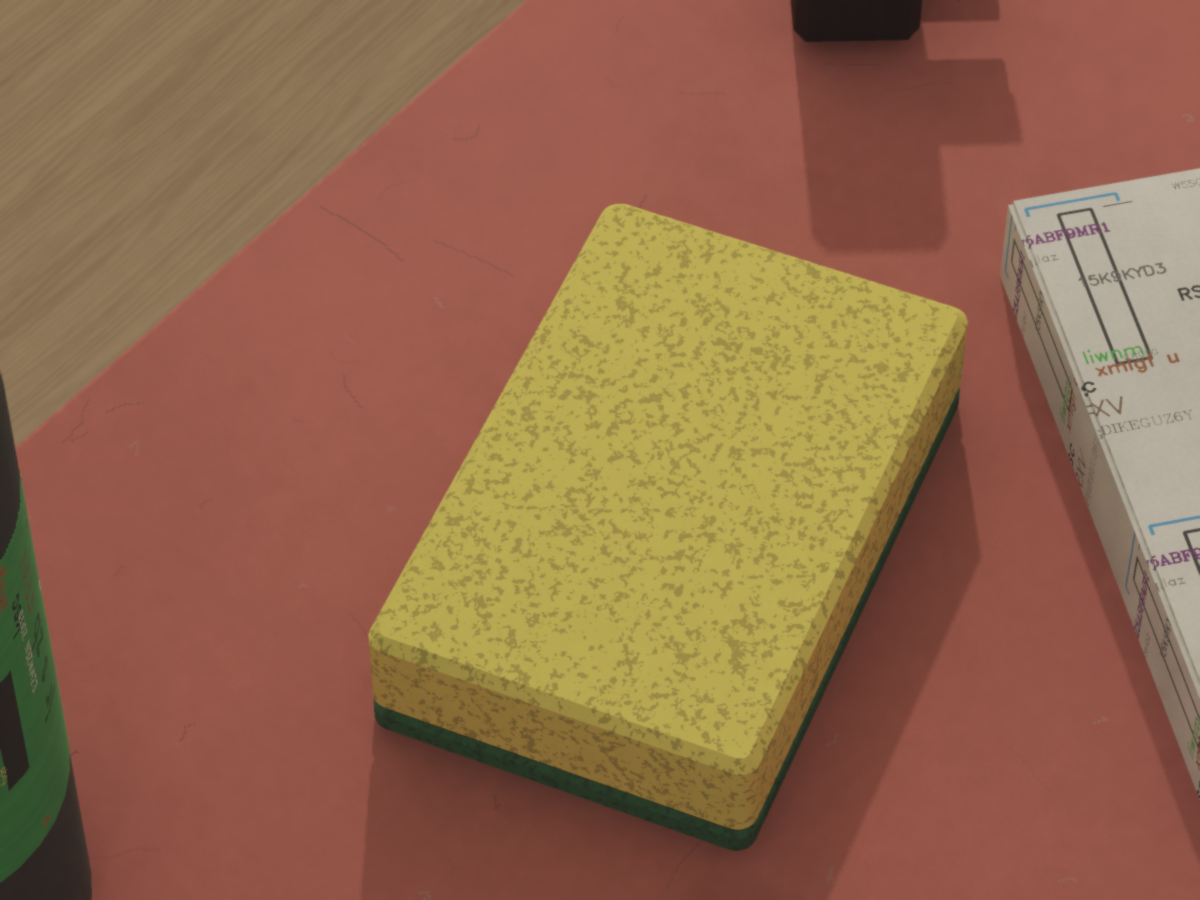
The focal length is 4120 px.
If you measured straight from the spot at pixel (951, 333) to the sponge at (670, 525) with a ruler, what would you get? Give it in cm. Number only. 7
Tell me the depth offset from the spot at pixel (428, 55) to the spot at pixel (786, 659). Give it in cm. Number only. -137
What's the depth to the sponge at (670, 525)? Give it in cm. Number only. 75
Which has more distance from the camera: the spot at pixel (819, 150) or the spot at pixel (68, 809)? spot at pixel (819, 150)
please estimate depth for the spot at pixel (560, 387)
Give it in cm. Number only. 77
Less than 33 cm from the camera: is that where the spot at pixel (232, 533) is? no
